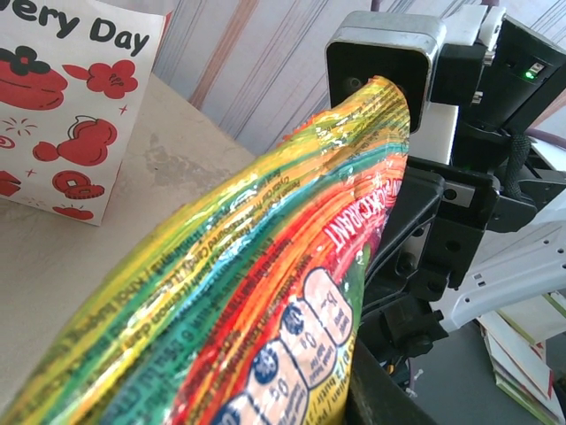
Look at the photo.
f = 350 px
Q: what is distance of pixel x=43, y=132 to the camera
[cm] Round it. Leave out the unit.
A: 30
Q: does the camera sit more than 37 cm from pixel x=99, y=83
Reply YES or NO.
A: NO.
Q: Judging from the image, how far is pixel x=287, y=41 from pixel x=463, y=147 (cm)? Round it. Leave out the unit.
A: 53
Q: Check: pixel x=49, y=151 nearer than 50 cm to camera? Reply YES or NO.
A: YES.
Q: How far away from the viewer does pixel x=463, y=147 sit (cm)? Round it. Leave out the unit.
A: 21
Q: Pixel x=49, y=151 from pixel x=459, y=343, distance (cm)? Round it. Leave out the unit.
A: 78
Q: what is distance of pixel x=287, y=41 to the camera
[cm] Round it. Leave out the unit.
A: 65
